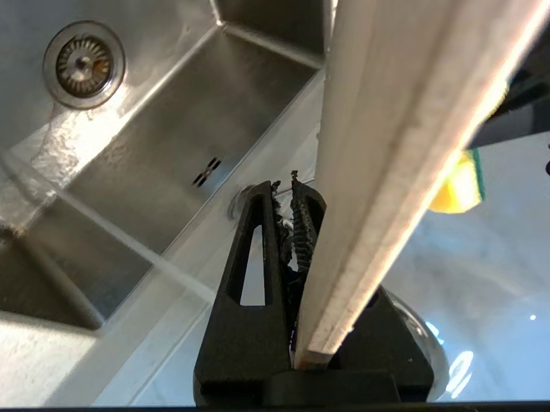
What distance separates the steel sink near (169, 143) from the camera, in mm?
About 556 millimeters.

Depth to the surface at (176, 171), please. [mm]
About 537 millimeters.

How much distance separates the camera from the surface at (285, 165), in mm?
About 607 millimeters.

